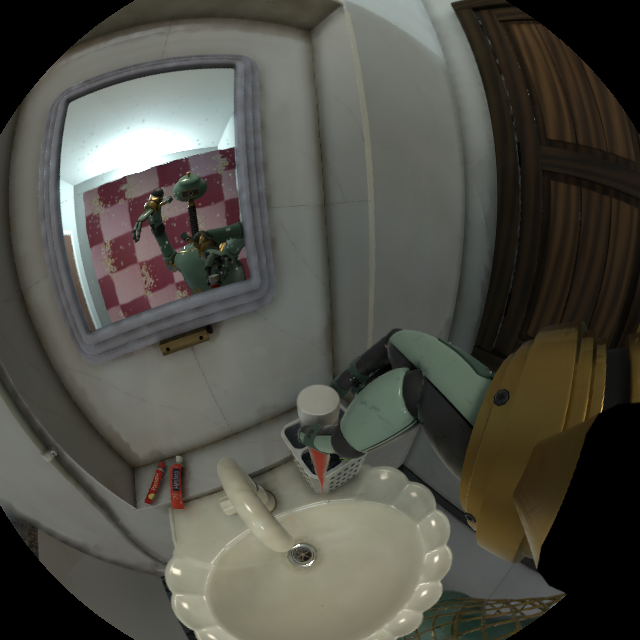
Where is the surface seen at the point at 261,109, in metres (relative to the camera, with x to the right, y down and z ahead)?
(-0.094, -0.338, 0.235)

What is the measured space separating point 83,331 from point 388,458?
103.5cm

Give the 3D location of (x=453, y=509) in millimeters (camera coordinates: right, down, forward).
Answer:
(688, 977, 701)

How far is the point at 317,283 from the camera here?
1.380ft

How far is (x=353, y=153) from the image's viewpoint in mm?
266

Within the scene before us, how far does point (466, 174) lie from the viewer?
40.5cm

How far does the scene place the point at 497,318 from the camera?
43.9 centimetres

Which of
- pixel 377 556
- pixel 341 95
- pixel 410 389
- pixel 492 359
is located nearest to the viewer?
pixel 410 389

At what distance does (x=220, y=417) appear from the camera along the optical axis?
400mm

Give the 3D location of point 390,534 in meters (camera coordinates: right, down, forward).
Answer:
(0.136, 0.414, 0.272)

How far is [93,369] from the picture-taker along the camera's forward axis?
0.225 m

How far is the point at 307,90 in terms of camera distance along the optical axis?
250mm

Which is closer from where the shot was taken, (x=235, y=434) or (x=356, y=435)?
(x=356, y=435)

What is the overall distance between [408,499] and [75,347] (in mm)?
618

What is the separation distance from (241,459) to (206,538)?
19.1 centimetres

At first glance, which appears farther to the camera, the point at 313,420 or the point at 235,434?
the point at 235,434

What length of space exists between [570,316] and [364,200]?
1.727 ft

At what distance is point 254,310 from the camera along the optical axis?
36.8 centimetres

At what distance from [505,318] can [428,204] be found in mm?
350

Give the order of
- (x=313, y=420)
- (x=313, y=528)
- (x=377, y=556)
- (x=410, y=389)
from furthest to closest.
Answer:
(x=313, y=528) → (x=377, y=556) → (x=313, y=420) → (x=410, y=389)

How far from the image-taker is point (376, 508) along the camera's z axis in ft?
0.992

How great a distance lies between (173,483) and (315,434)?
0.439 meters

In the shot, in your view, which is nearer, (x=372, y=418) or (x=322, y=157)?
(x=372, y=418)
